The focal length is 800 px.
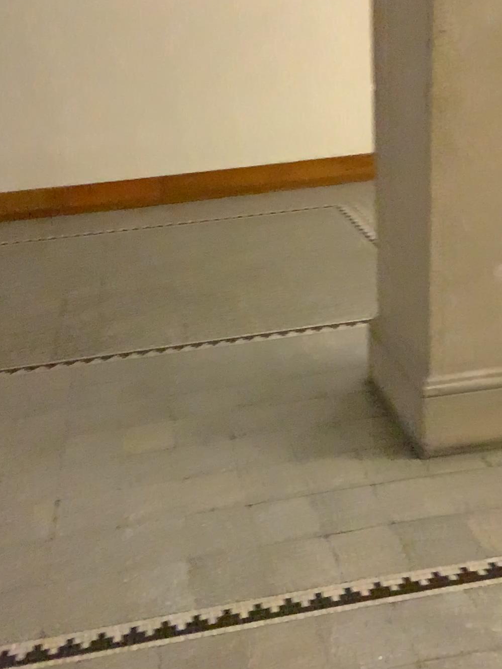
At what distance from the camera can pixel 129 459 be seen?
112 inches

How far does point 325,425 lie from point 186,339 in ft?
3.41

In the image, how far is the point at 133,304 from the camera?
4201mm

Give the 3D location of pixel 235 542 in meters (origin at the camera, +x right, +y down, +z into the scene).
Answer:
(-0.05, 0.60, 2.38)

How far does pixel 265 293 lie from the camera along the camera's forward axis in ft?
13.8

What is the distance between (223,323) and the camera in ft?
12.7

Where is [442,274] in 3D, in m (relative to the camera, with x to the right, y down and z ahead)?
(0.60, -0.19, 2.48)

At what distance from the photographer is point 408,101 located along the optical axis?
237 centimetres

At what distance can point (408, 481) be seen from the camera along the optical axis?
8.46 feet

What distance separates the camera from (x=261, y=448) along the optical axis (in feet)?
9.32

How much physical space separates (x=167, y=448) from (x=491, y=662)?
1.35 metres

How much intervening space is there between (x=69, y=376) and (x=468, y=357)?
173 centimetres

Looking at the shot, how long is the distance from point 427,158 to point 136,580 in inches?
57.7

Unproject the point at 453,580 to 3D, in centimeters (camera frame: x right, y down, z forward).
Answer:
(54, 65, 216)

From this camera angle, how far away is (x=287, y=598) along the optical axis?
7.07 ft

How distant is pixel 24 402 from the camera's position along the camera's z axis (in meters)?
3.29
